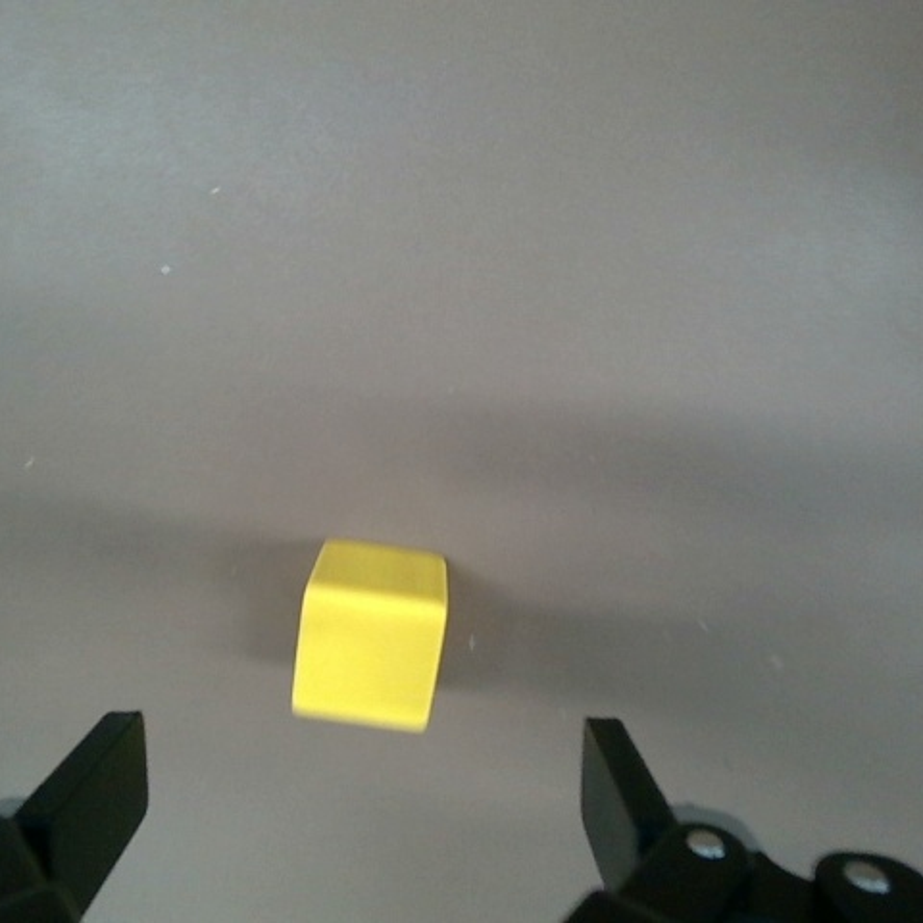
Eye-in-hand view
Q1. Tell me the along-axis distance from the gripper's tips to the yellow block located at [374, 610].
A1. About 0.094 m.

